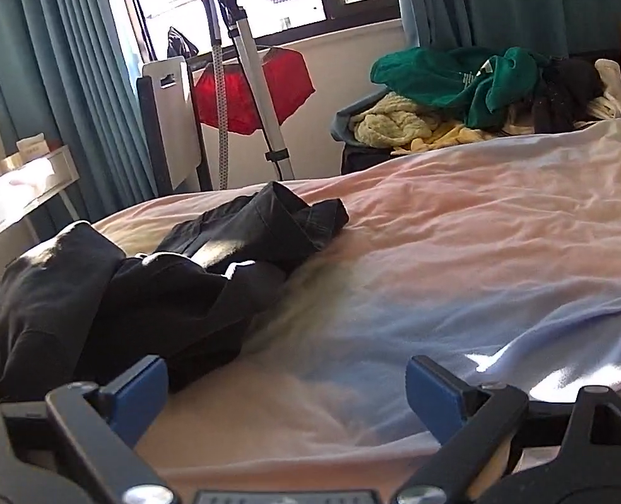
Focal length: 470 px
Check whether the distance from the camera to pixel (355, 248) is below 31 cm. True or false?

false

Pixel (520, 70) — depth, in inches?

Around 49.7 in.

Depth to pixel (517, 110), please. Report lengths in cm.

About 132.7 cm from the camera.

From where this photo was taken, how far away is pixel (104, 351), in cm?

About 37.2 cm from the camera.

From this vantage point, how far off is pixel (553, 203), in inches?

Close to 21.6 in.

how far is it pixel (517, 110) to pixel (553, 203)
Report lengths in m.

Somewhere around 0.929 m.

